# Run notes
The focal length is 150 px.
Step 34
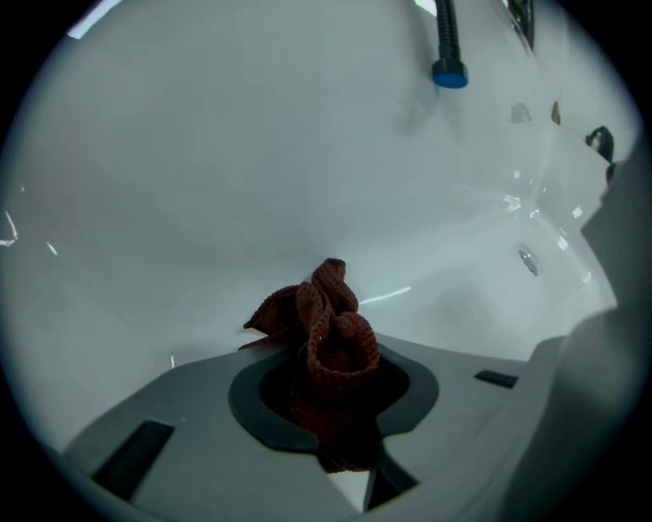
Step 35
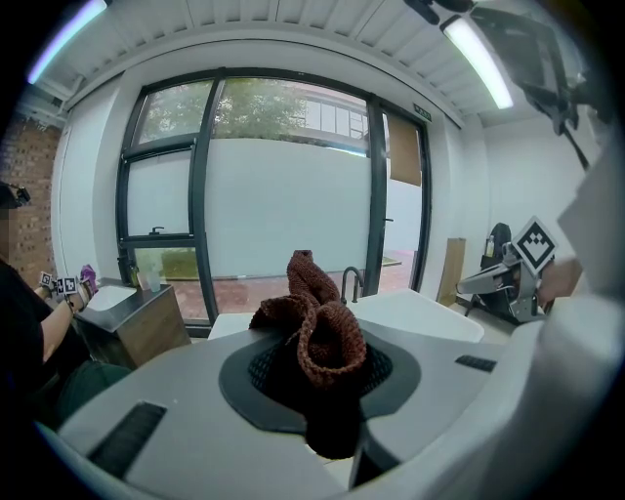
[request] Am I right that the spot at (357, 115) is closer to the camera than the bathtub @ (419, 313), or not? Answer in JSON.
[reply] {"answer": false}
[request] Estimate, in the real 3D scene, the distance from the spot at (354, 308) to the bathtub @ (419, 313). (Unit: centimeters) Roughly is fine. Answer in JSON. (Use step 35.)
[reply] {"answer_cm": 44}
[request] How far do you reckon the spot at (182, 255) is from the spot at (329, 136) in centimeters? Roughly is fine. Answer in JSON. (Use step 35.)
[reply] {"answer_cm": 172}
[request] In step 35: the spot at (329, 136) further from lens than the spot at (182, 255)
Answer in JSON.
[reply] {"answer": true}
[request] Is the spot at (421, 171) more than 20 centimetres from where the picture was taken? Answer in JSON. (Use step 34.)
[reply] {"answer": false}
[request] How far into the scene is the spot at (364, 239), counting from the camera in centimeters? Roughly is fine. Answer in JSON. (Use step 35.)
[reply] {"answer_cm": 150}
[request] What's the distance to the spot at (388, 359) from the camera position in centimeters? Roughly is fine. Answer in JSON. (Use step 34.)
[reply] {"answer_cm": 6}
